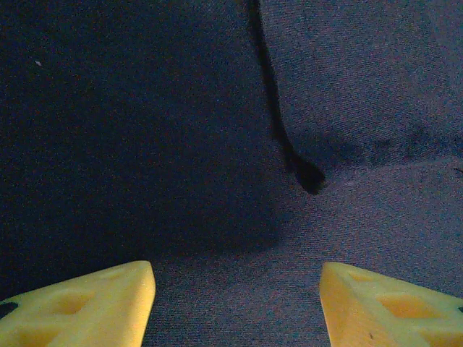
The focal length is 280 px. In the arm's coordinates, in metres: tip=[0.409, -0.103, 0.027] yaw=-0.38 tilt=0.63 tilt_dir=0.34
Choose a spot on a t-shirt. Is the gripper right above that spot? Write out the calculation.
T-shirt: pixel (145, 144)
Spot straight below the gripper: (217, 261)
Gap right in the image ~ -0.026 m
Gap up in the image ~ 0.043 m
Image right, in the arm's axes = (cos(yaw), sin(yaw)) = (cos(-0.38), sin(-0.38)) = (0.929, -0.371)
Image up, in the arm's axes = (-sin(yaw), cos(yaw)) = (0.371, 0.929)
Move = gap right * image right + gap up * image up = -0.026 * (0.929, -0.371) + 0.043 * (0.371, 0.929) = (-0.008, 0.050) m
Target = tip + move = (0.409, -0.103) + (-0.008, 0.050) = (0.401, -0.053) m
Distance to move = sqrt((-0.008)**2 + 0.050**2) = 0.051 m
Lined up (within 0.02 m)? 0.051 >= 0.02, so no
